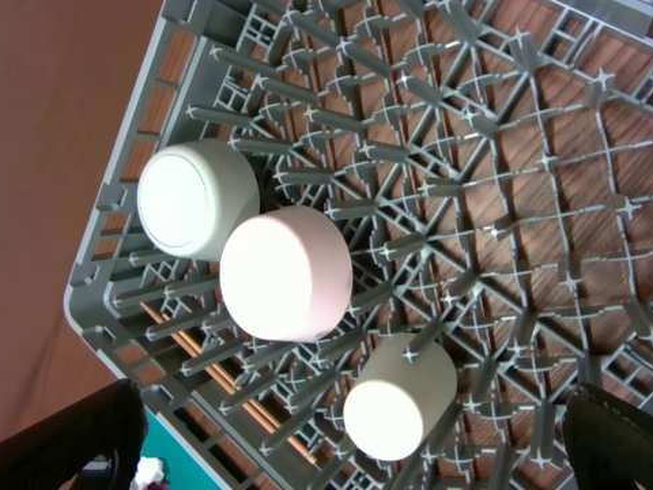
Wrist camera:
From the camera's view, the cup located at (197, 199) is located, with respect to the hand, on the left.
The grey dish rack located at (393, 192) is out of line with the gripper, and to fix that it must be moved in the image to the left.
